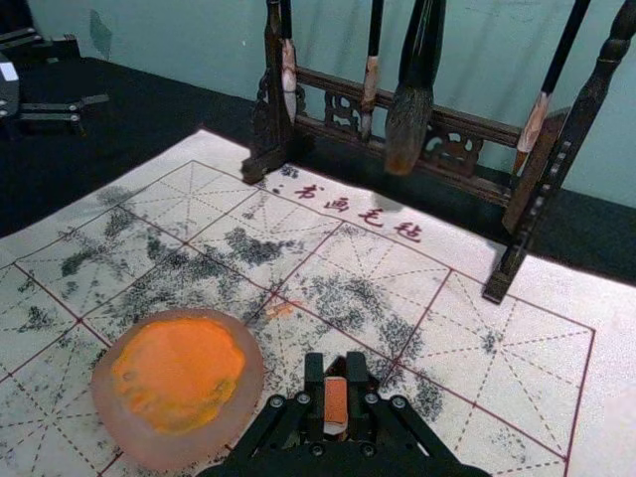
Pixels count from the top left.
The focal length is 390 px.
* **the spot at pixel (278, 314) z-depth:** 27.8 centimeters
* **the spot at pixel (214, 381) z-depth:** 22.3 centimeters
* **the spot at pixel (392, 125) z-depth:** 27.8 centimeters
